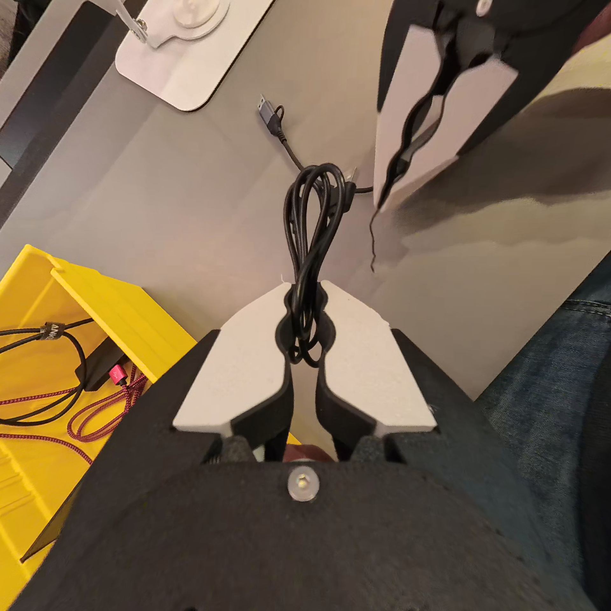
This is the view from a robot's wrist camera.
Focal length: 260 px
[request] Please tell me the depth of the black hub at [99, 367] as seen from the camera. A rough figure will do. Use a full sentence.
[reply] In camera coordinates, the black hub at [99, 367] has a depth of 11 in.
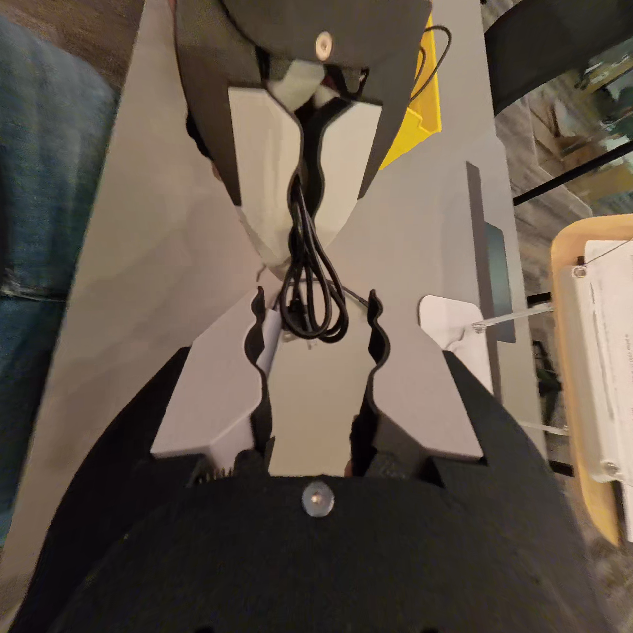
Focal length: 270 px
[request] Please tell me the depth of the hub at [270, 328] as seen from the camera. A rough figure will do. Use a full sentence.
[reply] In camera coordinates, the hub at [270, 328] has a depth of 9 in.
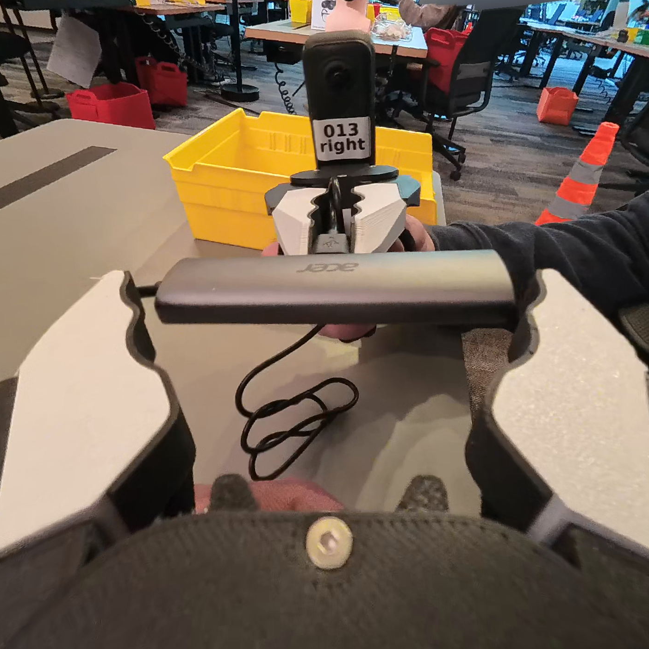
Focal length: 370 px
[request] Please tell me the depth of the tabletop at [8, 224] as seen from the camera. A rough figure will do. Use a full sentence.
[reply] In camera coordinates, the tabletop at [8, 224] has a depth of 17 in.
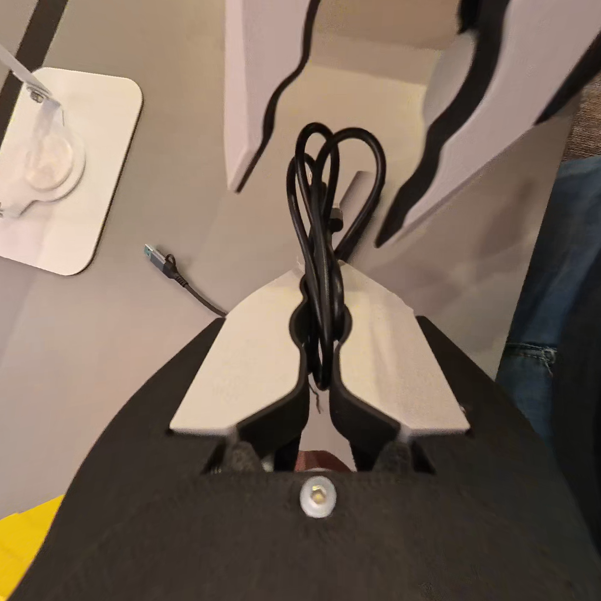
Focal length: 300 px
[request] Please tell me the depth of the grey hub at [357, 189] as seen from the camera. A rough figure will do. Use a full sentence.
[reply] In camera coordinates, the grey hub at [357, 189] has a depth of 11 in.
